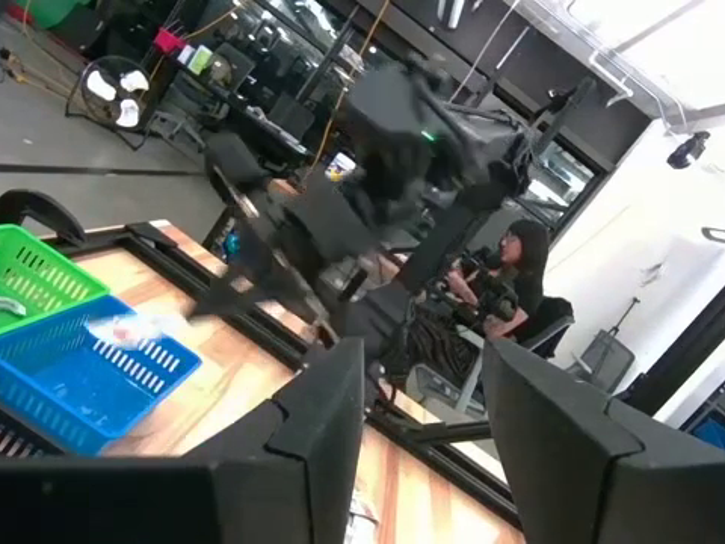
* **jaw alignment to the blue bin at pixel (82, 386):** 0.275 m to the left, 0.180 m down
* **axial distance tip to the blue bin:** 0.271 m
